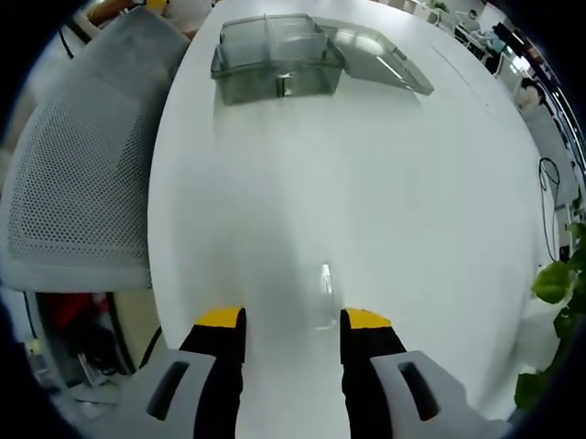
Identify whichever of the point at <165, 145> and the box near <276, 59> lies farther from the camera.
The point at <165, 145>
